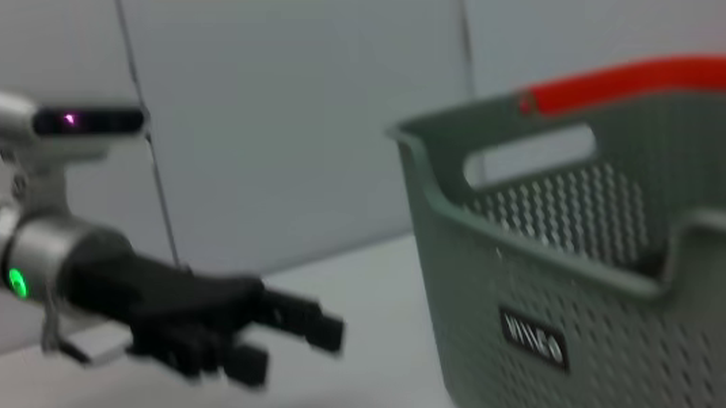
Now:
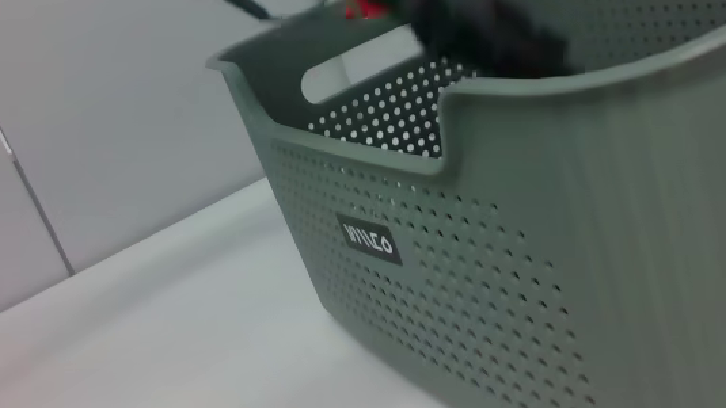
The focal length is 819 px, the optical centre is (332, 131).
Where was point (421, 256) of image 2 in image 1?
[595, 370]
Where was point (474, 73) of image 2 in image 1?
[635, 188]
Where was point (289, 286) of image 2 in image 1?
[408, 359]
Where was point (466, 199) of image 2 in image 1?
[671, 325]
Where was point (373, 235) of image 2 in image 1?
[541, 334]
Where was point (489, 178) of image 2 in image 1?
[708, 311]
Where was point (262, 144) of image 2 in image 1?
[427, 217]
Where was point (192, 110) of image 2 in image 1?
[328, 163]
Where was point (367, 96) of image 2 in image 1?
[524, 188]
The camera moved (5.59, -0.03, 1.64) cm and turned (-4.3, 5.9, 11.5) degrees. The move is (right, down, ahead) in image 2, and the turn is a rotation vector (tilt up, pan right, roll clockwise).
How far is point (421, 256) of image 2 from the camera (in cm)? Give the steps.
Same point in image 1: (595, 370)
Lens distortion: small
With the camera's turn undone = (595, 370) rotated by (4.3, -5.9, -11.5) degrees = (536, 253)
Disparity in x = 536 - 421 = 115 px
Pixels from centre = 536 - 332 = 204 px
Depth = (focal length * move right - pixels from centre * move ahead) / disparity = (819 * 5.59 - 204 * 1.64) / 115 = (4578.21 - 334.56) / 115 = 4243.65 / 115 = 36.9 cm
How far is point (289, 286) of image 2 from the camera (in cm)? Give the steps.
Same point in image 1: (408, 359)
Lens distortion: small
With the camera's turn undone = (408, 359) rotated by (4.3, -5.9, -11.5) degrees = (360, 282)
Disparity in x = 360 - 289 = 71 px
Pixels from centre = 360 - 332 = 28 px
Depth = (focal length * move right - pixels from centre * move ahead) / disparity = (819 * 5.59 - 28 * 1.64) / 71 = (4578.21 - 45.92) / 71 = 4532.29 / 71 = 63.8 cm
